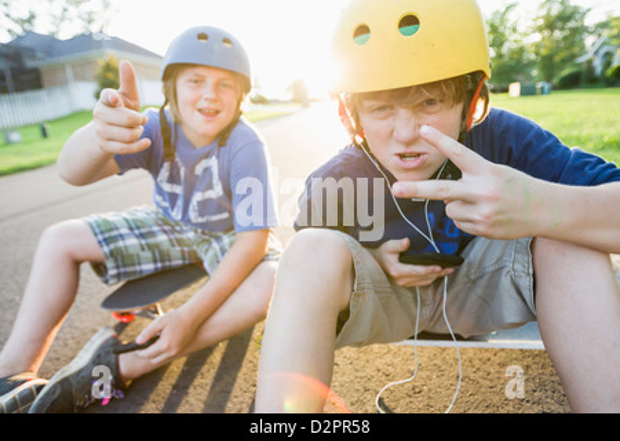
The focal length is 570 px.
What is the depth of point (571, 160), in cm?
97.3
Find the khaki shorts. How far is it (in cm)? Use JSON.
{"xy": [465, 291], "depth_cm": 101.3}
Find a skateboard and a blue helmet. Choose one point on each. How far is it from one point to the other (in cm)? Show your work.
Skateboard: at (149, 292), depth: about 134.4 cm
Blue helmet: at (208, 51), depth: about 133.9 cm
Offset across the image: about 58.0 cm
Depth offset = 134.4 - 133.9 = 0.5 cm
Total distance = sqrt(offset across the image^2 + depth offset^2) = sqrt(58.0^2 + 0.5^2) = 58.0 cm
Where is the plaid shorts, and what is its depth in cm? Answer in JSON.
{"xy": [157, 244], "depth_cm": 143.0}
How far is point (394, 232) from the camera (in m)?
1.087
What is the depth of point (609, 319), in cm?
80.4
